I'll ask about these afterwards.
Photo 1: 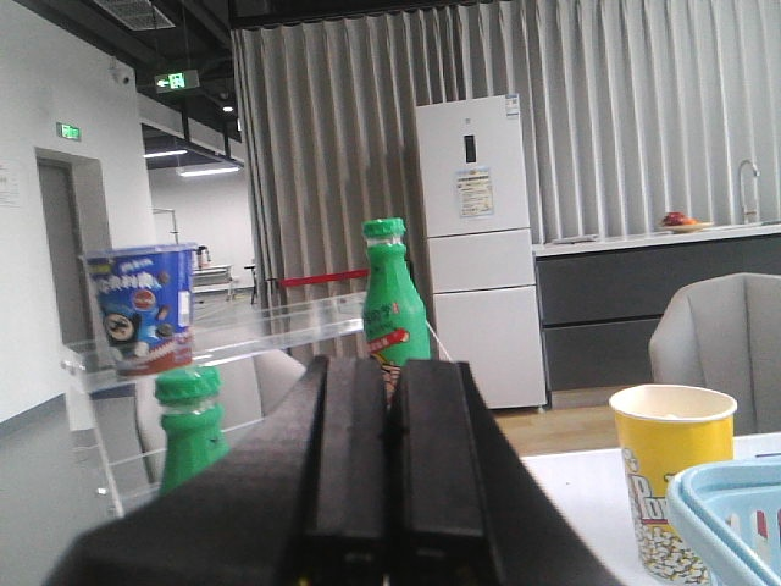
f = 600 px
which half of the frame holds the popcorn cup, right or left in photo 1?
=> left
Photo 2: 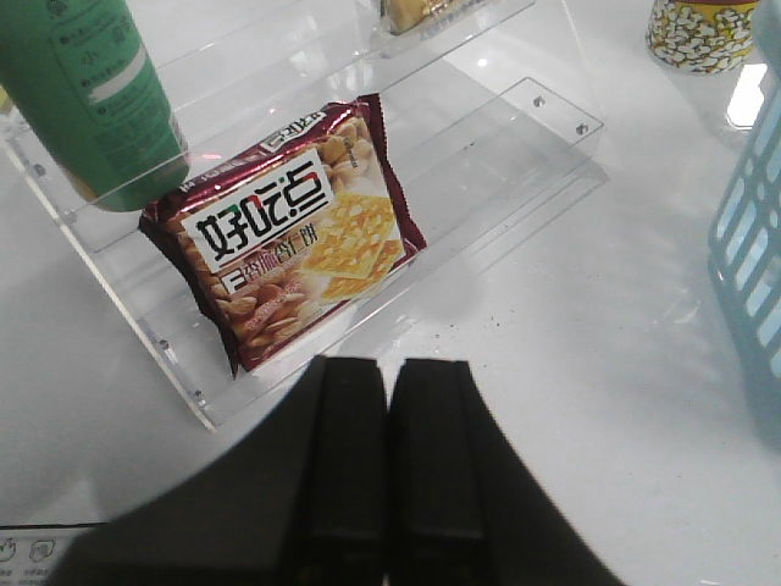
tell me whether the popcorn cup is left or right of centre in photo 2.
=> right
